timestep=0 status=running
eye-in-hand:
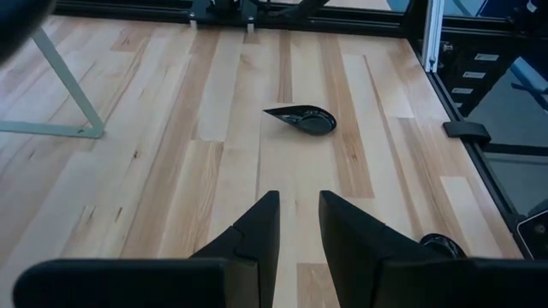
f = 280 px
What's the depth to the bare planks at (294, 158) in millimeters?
340
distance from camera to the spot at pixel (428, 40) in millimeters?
481
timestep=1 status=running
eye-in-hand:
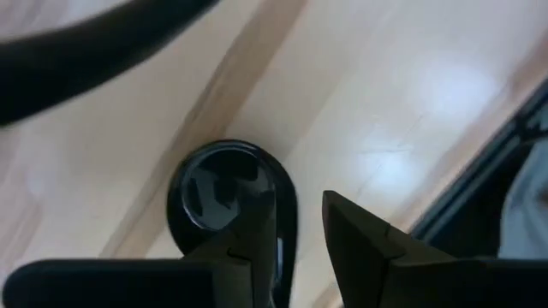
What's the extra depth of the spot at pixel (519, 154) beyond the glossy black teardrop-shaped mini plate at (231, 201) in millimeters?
45
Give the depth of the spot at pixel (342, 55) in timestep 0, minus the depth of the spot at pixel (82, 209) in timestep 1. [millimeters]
387
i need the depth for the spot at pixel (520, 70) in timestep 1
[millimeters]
145
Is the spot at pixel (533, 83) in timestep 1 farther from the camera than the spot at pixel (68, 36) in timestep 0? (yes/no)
no
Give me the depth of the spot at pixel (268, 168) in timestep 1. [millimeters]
118
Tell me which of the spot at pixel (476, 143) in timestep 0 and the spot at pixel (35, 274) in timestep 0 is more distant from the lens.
spot at pixel (476, 143) in timestep 0
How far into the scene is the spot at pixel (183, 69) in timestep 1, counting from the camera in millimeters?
97
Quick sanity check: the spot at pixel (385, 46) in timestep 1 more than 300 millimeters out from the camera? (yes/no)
no
